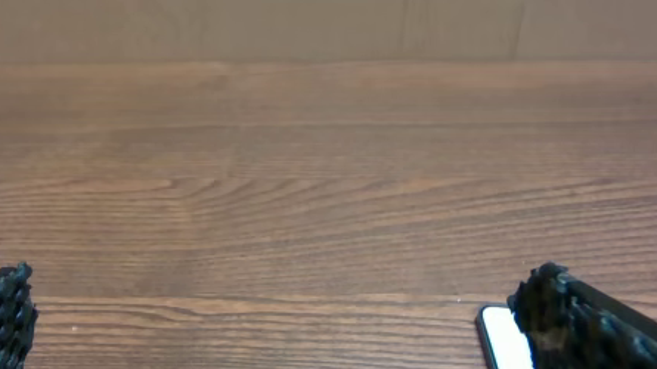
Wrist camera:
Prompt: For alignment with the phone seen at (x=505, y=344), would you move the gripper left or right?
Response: Right, that's it.

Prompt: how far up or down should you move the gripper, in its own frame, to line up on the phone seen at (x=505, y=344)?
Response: Move 15.4 cm down.

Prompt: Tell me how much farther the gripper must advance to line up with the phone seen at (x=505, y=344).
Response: Still 11.3 cm.

